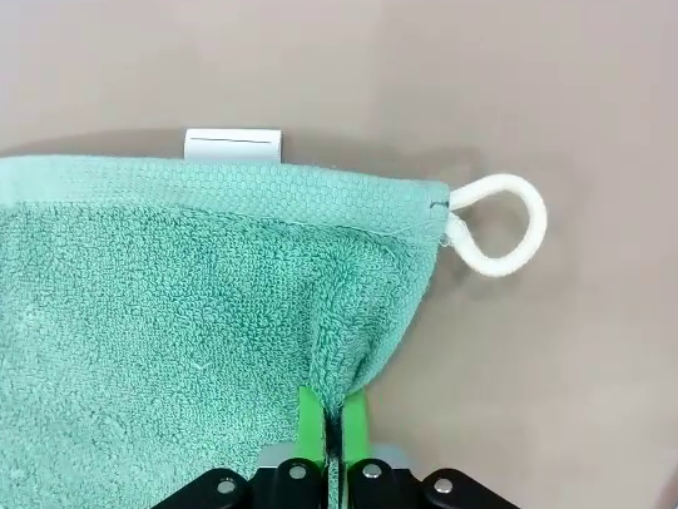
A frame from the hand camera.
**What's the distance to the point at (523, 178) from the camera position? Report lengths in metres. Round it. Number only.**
0.13

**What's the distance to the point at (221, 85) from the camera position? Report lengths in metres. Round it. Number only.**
0.13

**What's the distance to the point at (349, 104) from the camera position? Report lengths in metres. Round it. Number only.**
0.13

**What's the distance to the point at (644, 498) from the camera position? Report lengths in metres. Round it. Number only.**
0.16

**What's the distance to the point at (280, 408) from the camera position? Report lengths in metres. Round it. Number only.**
0.14

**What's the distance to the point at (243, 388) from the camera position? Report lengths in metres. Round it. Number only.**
0.14

